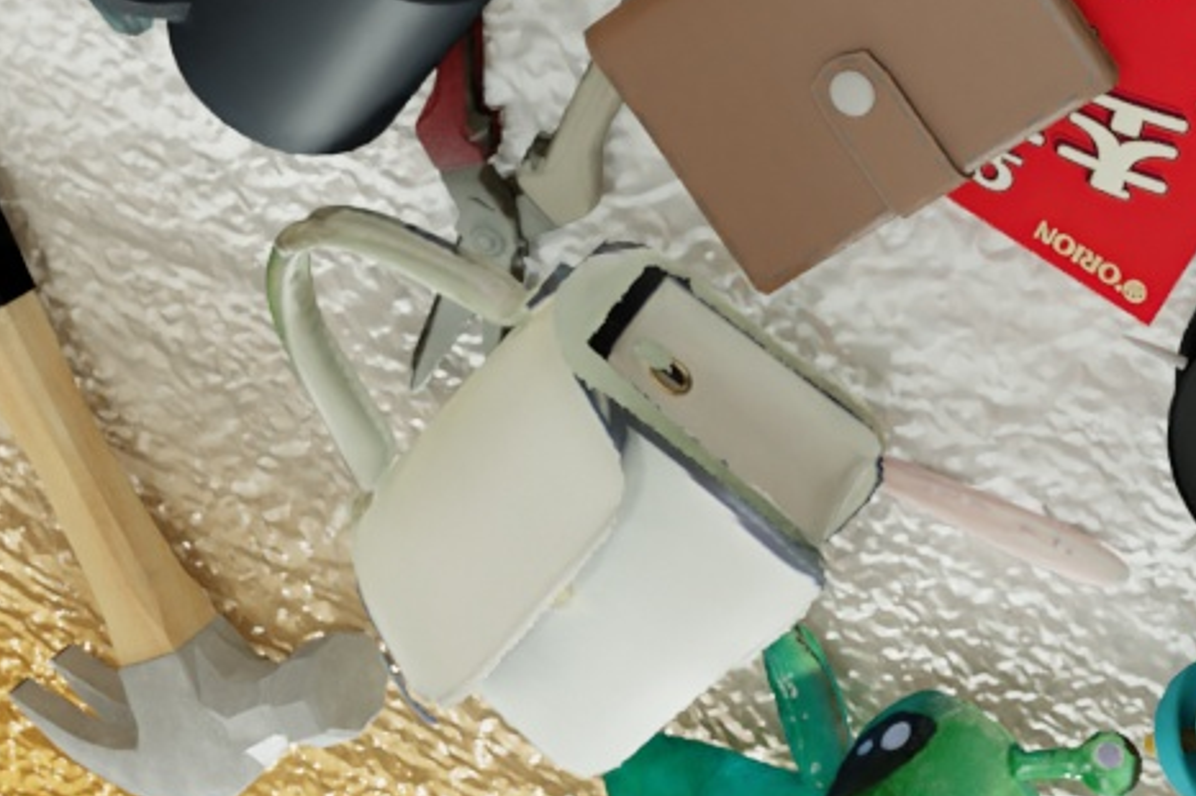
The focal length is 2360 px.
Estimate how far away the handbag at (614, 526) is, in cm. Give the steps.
Edge pixels: (333, 440), (884, 440)
Physical span ≈ 15.5 cm
Span in pixels = 884 - 333 = 551 px
Depth = focal length × physical span / span in pixels = 2360 × 15.5 / 551 = 66.4 cm
